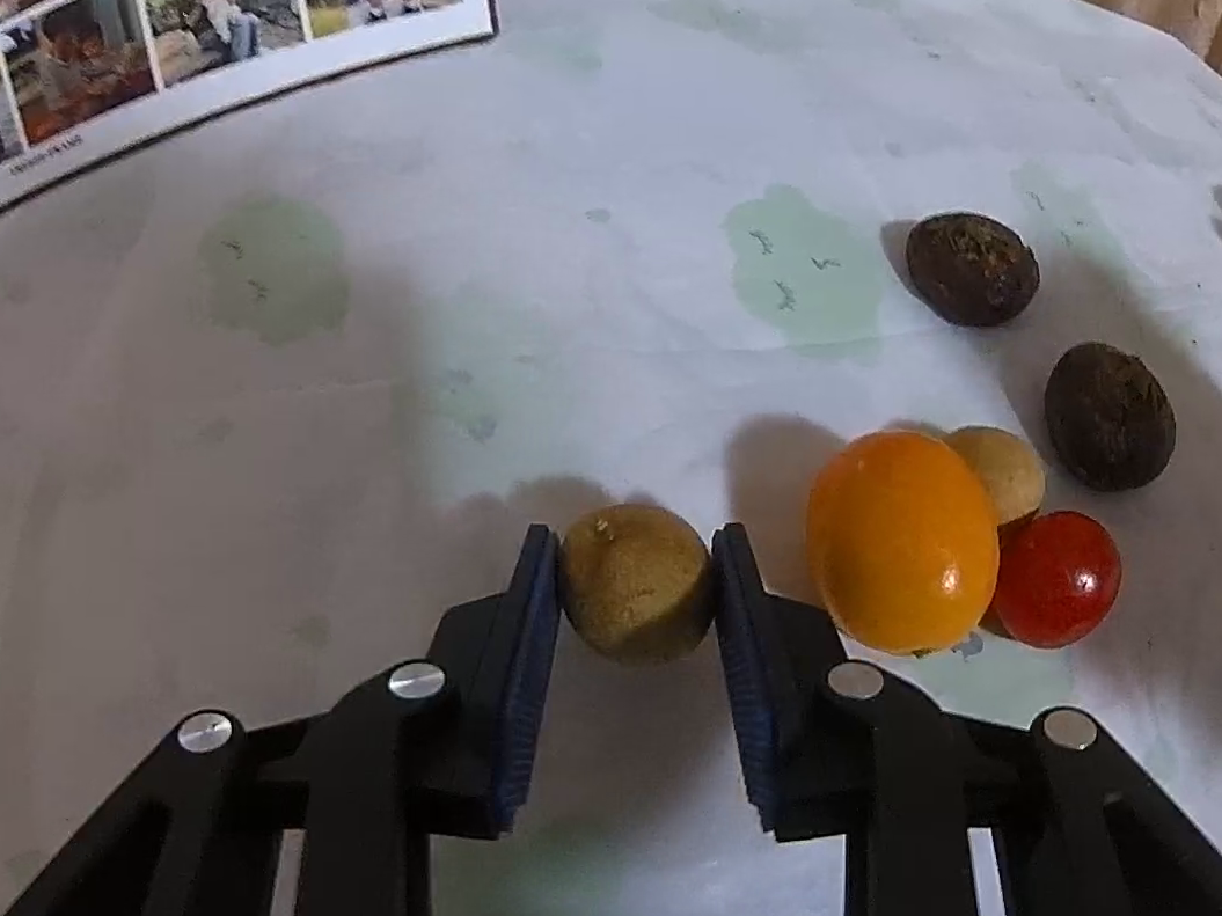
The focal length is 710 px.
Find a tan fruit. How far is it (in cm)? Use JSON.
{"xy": [638, 585], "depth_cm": 10.5}
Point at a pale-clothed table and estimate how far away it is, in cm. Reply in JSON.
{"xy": [412, 411], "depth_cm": 16.0}
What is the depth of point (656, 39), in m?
0.294
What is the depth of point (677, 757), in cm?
11.5
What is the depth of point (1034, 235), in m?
0.226
